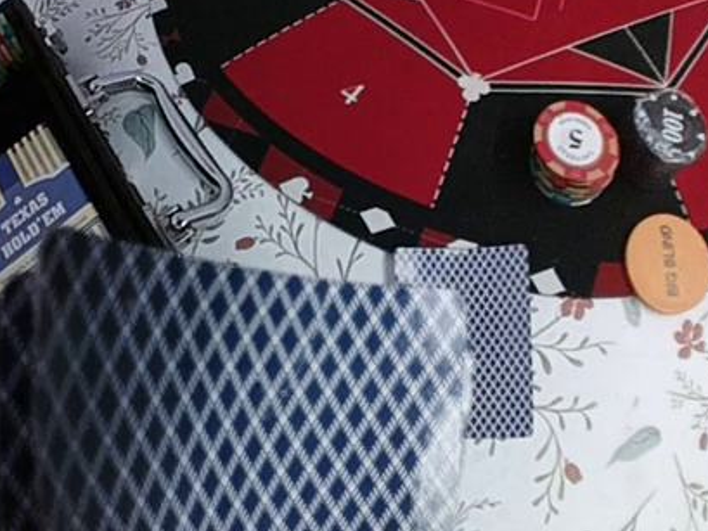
> In three-dimensional space, how far apart are the point at (269, 343) and the point at (494, 51)? I need it in centimetres. Tell me briefly.
About 27.3 cm apart.
> Estimate how far from the lens the point at (295, 16) is. I need it in centimetres. Tell me briefly.
Around 30.4 cm.
> Does the point at (513, 339) fall at a range of less than 30 cm from the camera?
yes
> I'd like to know which is nearer the camera: the point at (289, 315) or the point at (12, 45). Answer in a sentence.
That's the point at (289, 315).
> Depth check: which is nearer the camera, the point at (269, 343) or the point at (494, 51)? Tell me briefly.
The point at (269, 343).
> Determine the distance from the point at (513, 339) to the point at (295, 16). I need it in centimetres. Answer in a sentence.
My estimate is 20.3 cm.
> what is distance of the point at (483, 490) to the camera
I need it in centimetres. Tell me briefly.
Depth: 24.2 cm.
